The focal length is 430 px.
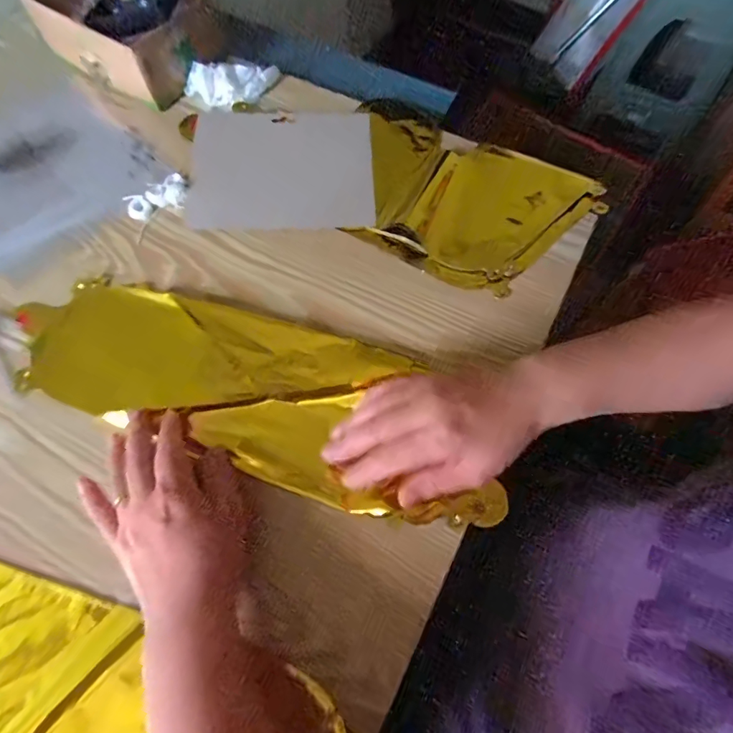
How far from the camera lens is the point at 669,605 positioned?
0.662 feet

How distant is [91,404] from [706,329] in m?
0.496

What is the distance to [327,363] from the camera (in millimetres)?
365

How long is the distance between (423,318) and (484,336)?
58mm

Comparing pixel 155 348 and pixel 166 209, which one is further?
pixel 166 209

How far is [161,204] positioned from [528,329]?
1.288 feet

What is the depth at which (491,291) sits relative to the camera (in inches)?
15.83

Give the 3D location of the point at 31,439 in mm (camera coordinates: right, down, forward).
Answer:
(-275, 60, 350)

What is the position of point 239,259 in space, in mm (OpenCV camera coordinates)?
(-127, -107, 423)

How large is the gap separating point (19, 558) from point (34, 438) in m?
0.092

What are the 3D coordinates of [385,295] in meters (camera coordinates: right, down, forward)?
(0.018, -0.067, 0.403)

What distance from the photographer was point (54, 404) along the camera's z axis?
0.358 meters

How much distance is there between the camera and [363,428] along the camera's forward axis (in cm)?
30.2

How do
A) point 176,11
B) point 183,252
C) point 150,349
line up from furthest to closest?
point 176,11 > point 183,252 > point 150,349

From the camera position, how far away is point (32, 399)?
36.0 cm

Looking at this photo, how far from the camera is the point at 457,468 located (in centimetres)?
27.7

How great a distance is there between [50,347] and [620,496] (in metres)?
0.469

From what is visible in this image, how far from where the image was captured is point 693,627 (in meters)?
0.190

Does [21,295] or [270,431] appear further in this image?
[21,295]

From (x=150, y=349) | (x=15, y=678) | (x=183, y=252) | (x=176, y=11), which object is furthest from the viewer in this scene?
(x=176, y=11)

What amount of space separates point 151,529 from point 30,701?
138 mm

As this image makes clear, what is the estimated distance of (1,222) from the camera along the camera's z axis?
505 mm

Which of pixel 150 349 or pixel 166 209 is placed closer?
pixel 150 349
